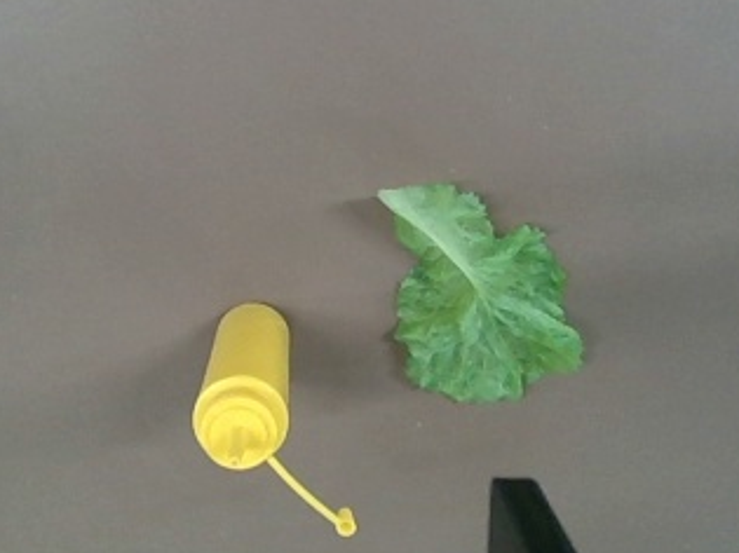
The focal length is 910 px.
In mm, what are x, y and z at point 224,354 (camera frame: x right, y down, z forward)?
(-81, 43, 506)

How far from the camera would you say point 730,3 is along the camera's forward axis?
562mm

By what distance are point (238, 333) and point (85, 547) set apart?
0.208 meters

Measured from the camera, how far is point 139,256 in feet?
1.882

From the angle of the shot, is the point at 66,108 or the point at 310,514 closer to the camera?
the point at 66,108

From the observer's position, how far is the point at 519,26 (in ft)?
1.821

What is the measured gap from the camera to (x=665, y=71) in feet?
1.870

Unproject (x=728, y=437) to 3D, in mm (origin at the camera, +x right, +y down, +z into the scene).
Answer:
(237, 105, 640)

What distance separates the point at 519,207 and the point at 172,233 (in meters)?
0.221

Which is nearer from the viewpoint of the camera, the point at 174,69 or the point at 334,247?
the point at 174,69

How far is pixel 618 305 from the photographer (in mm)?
609

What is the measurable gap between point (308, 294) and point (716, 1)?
313 millimetres

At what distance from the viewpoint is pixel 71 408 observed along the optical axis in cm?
59.7

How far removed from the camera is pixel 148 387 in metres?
0.598

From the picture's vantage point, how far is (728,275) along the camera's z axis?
23.98 inches

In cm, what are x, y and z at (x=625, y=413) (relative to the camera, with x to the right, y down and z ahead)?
(16.7, 8.9, 62.9)

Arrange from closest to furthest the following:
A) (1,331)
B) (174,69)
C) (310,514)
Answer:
(174,69) → (1,331) → (310,514)

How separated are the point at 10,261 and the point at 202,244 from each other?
124mm

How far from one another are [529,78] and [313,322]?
0.206 meters

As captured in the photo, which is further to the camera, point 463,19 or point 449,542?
point 449,542

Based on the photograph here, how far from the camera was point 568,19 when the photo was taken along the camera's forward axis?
556 mm

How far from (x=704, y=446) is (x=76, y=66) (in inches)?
18.91

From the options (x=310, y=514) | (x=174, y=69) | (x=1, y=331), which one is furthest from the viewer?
(x=310, y=514)
